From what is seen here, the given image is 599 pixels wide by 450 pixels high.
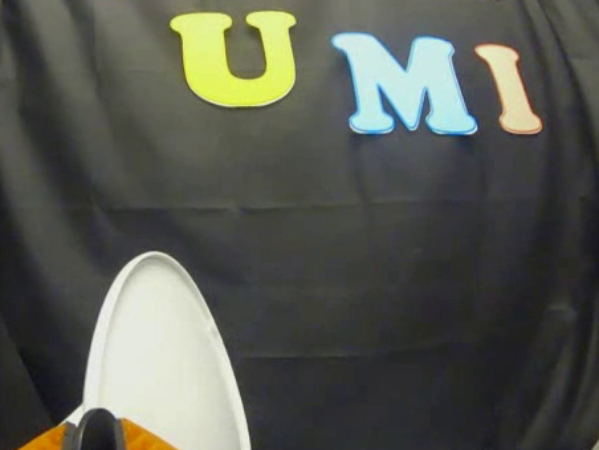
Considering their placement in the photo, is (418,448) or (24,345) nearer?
(24,345)

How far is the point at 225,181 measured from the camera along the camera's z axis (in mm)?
1028

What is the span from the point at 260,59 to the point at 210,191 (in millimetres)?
420

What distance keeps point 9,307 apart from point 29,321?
71mm

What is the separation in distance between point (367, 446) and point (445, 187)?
80.0 cm

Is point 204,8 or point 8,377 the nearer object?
point 8,377

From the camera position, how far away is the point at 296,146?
1.06 meters

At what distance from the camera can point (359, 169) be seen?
1.07 m

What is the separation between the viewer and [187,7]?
1035mm

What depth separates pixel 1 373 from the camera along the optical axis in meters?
0.86

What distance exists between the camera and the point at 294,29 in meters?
1.08

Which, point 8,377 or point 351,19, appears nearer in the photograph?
point 8,377

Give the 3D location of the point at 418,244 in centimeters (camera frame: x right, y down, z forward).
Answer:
(30.9, 5.2, 108.4)

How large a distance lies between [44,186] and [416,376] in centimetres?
113.4

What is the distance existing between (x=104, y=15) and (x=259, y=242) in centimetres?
80.7

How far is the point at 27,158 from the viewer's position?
36.14 inches

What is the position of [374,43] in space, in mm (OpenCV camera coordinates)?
(255, -548, 1100)

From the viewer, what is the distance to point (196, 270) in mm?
1010

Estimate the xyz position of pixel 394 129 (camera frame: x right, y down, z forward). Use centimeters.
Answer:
(26.2, -27.0, 109.0)

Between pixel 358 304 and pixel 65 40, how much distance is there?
1.08 metres

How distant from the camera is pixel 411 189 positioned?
1086 mm
